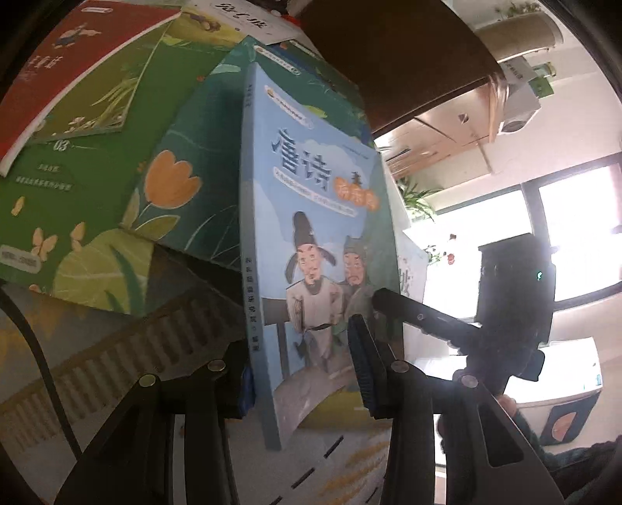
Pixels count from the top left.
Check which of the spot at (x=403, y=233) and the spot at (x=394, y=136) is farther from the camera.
the spot at (x=394, y=136)
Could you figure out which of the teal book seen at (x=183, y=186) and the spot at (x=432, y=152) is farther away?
the spot at (x=432, y=152)
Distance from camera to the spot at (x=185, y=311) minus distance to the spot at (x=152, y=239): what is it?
~0.022 m
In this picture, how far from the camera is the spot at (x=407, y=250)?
~0.275 m
